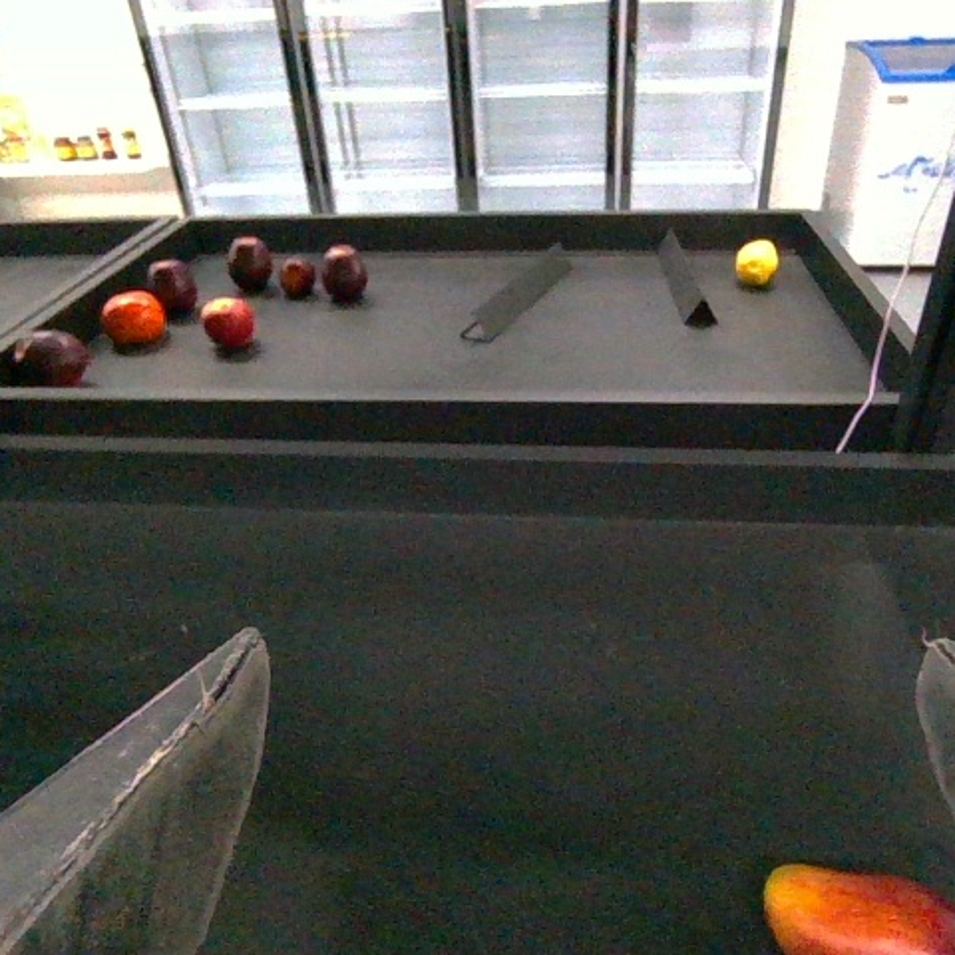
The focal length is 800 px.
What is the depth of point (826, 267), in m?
1.311
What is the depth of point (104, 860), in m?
0.066
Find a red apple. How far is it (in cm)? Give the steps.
Position in the image: (229, 319)
Opposite edges: (224, 296), (233, 348)
Size in the image = √((233 − 224)² + (348 − 296)²) = 53 px
Actual size ≈ 7.4 cm
Depth = focal length × actual size ÷ size in the image = 800 × 7.4 ÷ 53 = 111.7 cm
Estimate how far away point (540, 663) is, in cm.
65.6
